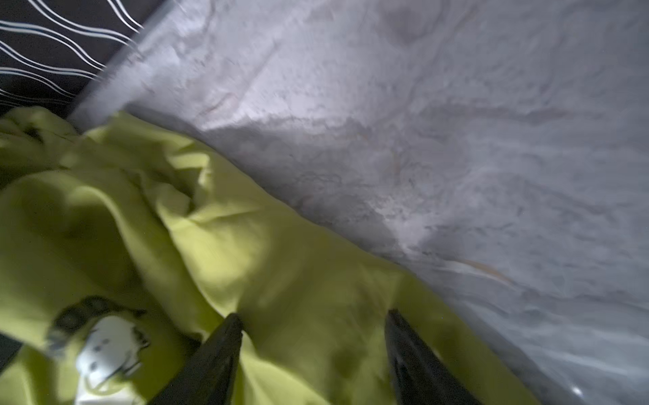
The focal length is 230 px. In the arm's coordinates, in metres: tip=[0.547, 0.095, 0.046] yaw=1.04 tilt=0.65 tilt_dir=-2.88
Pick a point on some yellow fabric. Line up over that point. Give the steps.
Yellow fabric: pixel (134, 220)
Where the gripper would land: (339, 295)
Gap right in the image ≈ -0.107 m
Gap up in the image ≈ 0.038 m
Image right, in the arm's axes = (cos(yaw), sin(yaw)) = (cos(1.04), sin(1.04)) = (0.506, 0.862)
Image up, in the arm's axes = (-sin(yaw), cos(yaw)) = (-0.862, 0.506)
Move = gap right × image right + gap up × image up = -0.107 × (0.506, 0.862) + 0.038 × (-0.862, 0.506) = (-0.087, -0.073) m
New position = tip + move = (0.547, 0.095) + (-0.087, -0.073) = (0.460, 0.022) m
Length of the move = √((-0.087)² + (-0.073)²) = 0.114 m
Lined up before moving (within 0.02 m)? 0.114 ≥ 0.02, so no
